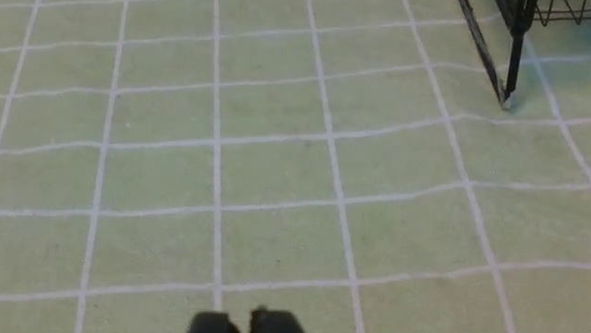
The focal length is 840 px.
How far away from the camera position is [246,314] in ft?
0.952

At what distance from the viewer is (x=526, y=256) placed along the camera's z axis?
1.012 feet

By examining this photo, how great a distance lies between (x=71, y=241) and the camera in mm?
314

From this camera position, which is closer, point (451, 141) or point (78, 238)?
point (78, 238)

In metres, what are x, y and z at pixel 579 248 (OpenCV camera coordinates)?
(0.100, 0.029, 0.312)

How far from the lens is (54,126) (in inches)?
14.31

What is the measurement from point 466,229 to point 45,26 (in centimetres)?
23.7

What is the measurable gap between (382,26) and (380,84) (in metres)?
0.047

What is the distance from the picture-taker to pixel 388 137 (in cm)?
35.7

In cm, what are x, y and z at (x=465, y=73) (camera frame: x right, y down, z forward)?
(7.6, -4.2, 38.7)

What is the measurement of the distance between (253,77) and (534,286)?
159 millimetres

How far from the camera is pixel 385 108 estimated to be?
0.370 metres

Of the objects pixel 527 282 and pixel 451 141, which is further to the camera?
pixel 451 141

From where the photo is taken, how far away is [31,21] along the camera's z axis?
0.428 m

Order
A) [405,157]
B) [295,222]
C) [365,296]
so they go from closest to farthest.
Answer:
[365,296], [295,222], [405,157]

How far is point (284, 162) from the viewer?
0.347 meters

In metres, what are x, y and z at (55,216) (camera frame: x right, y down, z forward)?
(-0.094, 0.020, 0.324)

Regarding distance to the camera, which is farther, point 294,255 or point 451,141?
point 451,141

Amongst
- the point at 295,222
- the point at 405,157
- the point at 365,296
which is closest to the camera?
the point at 365,296

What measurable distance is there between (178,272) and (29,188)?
79 millimetres

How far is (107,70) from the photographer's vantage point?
0.395m

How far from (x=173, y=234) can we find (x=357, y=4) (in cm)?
17.8

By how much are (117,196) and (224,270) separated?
5.9 centimetres
